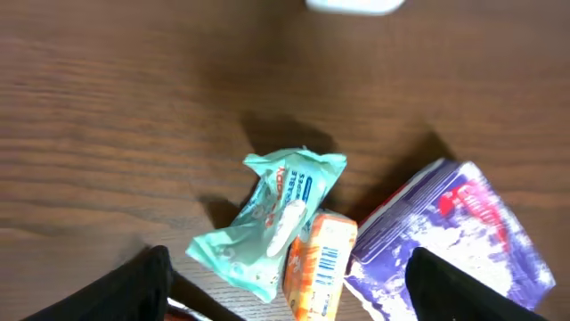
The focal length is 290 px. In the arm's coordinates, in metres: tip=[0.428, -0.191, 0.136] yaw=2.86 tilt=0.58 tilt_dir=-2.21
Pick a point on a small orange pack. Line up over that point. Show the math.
Small orange pack: pixel (318, 262)
Spot straight below the gripper: (249, 222)
Error right in the image ~ 0.041 m
Error up in the image ~ -0.023 m
Image right, in the arm's axes = (cos(yaw), sin(yaw)) = (cos(2.86), sin(2.86)) = (-0.961, 0.278)
Image up, in the arm's axes = (-sin(yaw), cos(yaw)) = (-0.278, -0.961)
Move = error right * image right + error up * image up = 0.041 * (-0.961, 0.278) + (-0.023) * (-0.278, -0.961) = (-0.033, 0.034) m
Goal = tip + move = (0.428, -0.191) + (-0.033, 0.034) = (0.395, -0.157) m
Distance to move = sqrt((-0.033)**2 + 0.034**2) = 0.047 m
Lined up before moving (within 0.02 m)? 0.047 >= 0.02, so no
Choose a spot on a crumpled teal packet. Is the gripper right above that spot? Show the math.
Crumpled teal packet: pixel (266, 222)
Spot straight below the gripper: (249, 222)
Error right in the image ~ 0.010 m
Error up in the image ~ 0.002 m
Image right, in the arm's axes = (cos(yaw), sin(yaw)) = (cos(2.86), sin(2.86)) = (-0.961, 0.278)
Image up, in the arm's axes = (-sin(yaw), cos(yaw)) = (-0.278, -0.961)
Move = error right * image right + error up * image up = 0.010 * (-0.961, 0.278) + 0.002 * (-0.278, -0.961) = (-0.010, 0.001) m
Goal = tip + move = (0.428, -0.191) + (-0.010, 0.001) = (0.418, -0.190) m
Distance to move = sqrt((-0.010)**2 + 0.001**2) = 0.010 m
Lined up (within 0.02 m)? 0.010 < 0.02, so yes
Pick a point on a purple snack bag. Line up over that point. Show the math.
Purple snack bag: pixel (454, 236)
Spot straight below the gripper: (249, 222)
Error right in the image ~ 0.132 m
Error up in the image ~ -0.008 m
Image right, in the arm's axes = (cos(yaw), sin(yaw)) = (cos(2.86), sin(2.86)) = (-0.961, 0.278)
Image up, in the arm's axes = (-sin(yaw), cos(yaw)) = (-0.278, -0.961)
Move = error right * image right + error up * image up = 0.132 * (-0.961, 0.278) + (-0.008) * (-0.278, -0.961) = (-0.125, 0.044) m
Goal = tip + move = (0.428, -0.191) + (-0.125, 0.044) = (0.303, -0.147) m
Distance to move = sqrt((-0.125)**2 + 0.044**2) = 0.133 m
Lined up before moving (within 0.02 m)? 0.133 >= 0.02, so no
